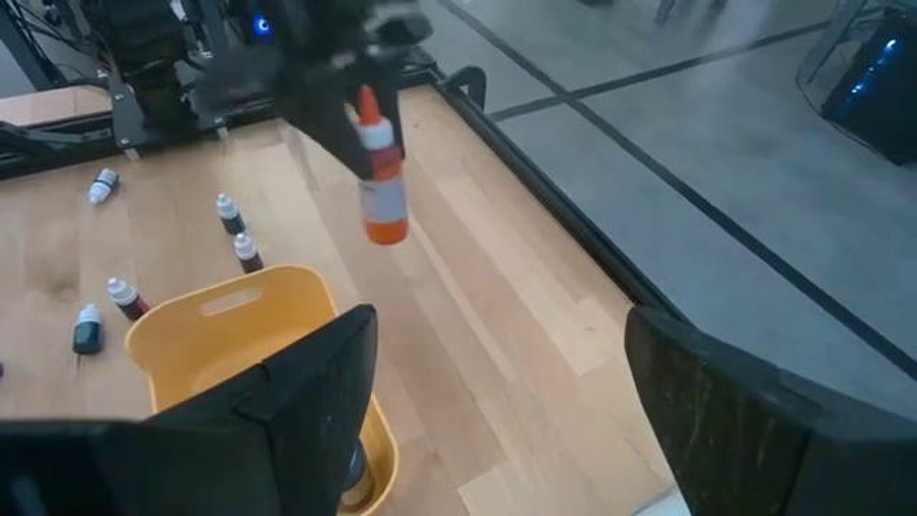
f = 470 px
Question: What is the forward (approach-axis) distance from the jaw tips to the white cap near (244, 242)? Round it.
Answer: 13 inches.

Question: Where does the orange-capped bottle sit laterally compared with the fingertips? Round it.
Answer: Left: 3 inches.

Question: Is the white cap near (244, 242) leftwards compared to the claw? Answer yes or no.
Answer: Yes.

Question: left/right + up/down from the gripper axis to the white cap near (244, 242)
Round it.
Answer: Left: 9 inches / down: 4 inches.

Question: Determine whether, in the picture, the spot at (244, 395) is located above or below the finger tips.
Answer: Below.

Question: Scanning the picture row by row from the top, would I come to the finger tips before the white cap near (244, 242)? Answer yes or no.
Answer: No.

